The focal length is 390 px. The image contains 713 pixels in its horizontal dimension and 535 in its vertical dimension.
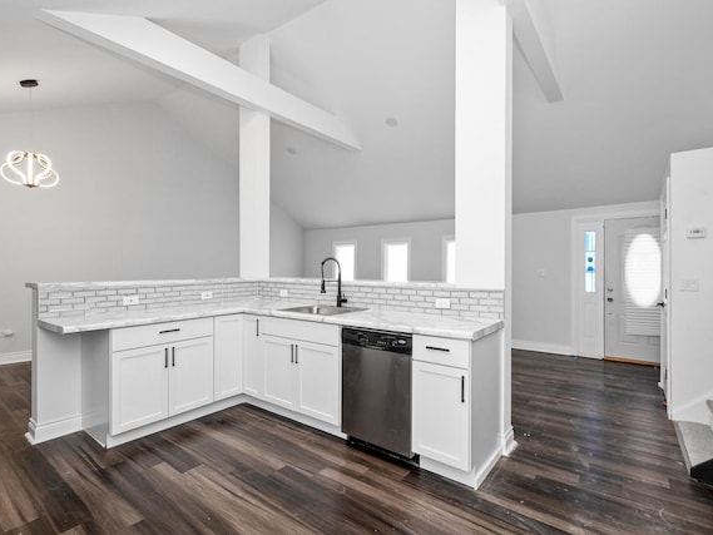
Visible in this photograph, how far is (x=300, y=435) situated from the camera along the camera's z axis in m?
2.89

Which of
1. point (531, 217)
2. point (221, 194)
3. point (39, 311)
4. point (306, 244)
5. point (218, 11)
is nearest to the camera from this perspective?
point (39, 311)

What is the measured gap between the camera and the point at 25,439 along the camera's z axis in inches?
111

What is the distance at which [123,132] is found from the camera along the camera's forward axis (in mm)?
5850

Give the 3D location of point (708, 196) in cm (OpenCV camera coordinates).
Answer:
(274, -56, 301)

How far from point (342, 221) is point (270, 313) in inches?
183

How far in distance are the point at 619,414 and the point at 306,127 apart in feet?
14.3

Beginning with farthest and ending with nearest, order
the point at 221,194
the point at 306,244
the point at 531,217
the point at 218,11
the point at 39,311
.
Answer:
the point at 306,244 → the point at 221,194 → the point at 531,217 → the point at 218,11 → the point at 39,311

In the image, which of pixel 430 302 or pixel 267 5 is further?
pixel 267 5

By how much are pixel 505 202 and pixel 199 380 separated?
8.74 feet

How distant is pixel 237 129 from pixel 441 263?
3920 millimetres

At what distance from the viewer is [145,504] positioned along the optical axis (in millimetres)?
2077

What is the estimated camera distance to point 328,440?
2.80 m

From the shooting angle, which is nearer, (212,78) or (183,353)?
(183,353)

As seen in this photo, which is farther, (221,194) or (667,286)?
(221,194)

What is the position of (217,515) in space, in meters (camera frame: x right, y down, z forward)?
(-0.69, 1.24, 1.98)

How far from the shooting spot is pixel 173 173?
6.46m

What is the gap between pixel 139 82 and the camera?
4.90 metres

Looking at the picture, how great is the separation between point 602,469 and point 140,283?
11.9ft

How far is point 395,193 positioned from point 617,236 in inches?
122

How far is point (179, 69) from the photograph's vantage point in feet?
11.5

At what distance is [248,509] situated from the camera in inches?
79.8

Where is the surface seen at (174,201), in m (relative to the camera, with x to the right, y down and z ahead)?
(-2.97, -1.09, 6.50)
